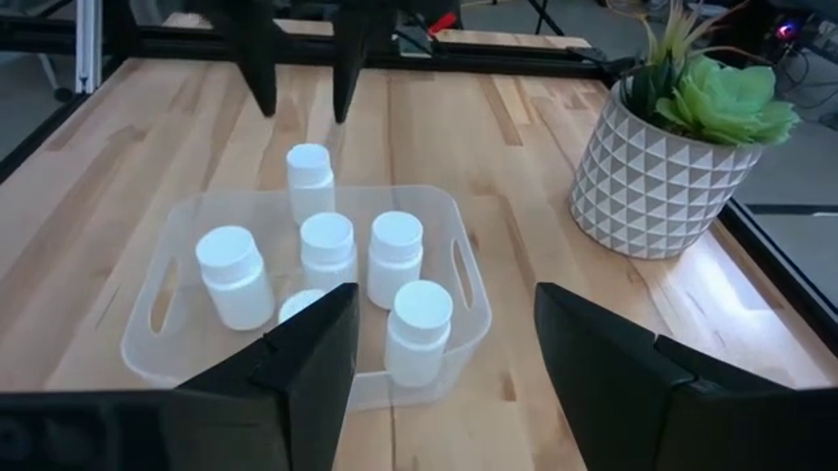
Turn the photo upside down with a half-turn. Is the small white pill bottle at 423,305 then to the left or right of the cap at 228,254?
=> Left
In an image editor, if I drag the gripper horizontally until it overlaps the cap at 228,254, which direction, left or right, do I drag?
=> Left
